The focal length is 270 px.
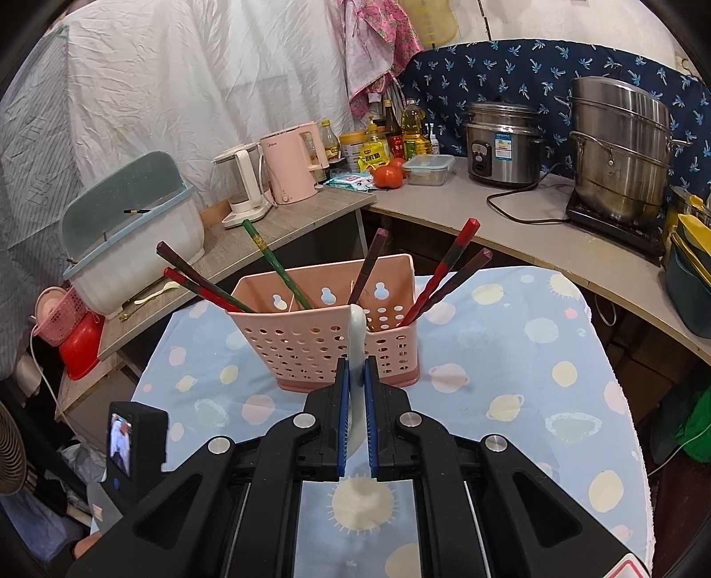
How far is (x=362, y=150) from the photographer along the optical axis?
2.837 ft

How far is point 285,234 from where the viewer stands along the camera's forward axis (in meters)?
0.610

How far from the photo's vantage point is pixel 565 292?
328 mm

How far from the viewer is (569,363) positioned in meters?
0.256

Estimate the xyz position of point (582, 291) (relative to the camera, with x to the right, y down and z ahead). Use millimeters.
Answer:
(398, -13, 368)

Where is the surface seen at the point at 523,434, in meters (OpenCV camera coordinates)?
(0.171, 0.140, 0.223)

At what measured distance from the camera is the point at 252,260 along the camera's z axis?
57.0 centimetres

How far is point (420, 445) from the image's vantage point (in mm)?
68

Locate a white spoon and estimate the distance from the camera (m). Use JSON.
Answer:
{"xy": [356, 337], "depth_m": 0.110}

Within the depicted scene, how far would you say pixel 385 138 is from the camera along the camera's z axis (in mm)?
863

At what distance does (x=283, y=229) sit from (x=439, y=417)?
21.35 inches

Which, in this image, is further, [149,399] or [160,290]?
[160,290]

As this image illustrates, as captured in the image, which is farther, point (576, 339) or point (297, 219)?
point (297, 219)

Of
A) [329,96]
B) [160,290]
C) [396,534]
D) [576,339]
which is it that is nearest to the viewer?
[396,534]

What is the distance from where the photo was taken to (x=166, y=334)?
1.503 feet

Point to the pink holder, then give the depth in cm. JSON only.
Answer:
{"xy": [324, 342], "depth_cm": 26.3}

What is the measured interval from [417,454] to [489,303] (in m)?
0.353

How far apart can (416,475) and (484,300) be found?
361 millimetres

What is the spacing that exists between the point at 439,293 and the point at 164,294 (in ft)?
1.923
